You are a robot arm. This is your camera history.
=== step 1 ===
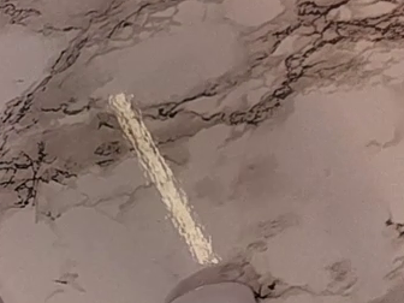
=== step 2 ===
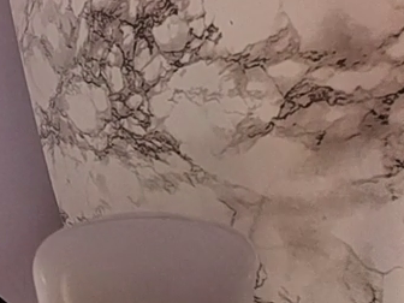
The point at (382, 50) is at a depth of 15.0 centimetres.
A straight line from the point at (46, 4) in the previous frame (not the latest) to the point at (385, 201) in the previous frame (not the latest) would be 22.2 centimetres long.
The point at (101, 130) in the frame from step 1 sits 21.5 centimetres from the camera.
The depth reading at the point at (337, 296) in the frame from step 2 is 19.6 centimetres.
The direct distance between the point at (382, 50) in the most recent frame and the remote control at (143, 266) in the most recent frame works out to 12.7 centimetres.
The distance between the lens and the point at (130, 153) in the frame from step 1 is 21.1 centimetres.
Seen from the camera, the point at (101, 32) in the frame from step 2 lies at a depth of 33.3 centimetres.
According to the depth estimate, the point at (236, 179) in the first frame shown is 20.3 centimetres from the camera.
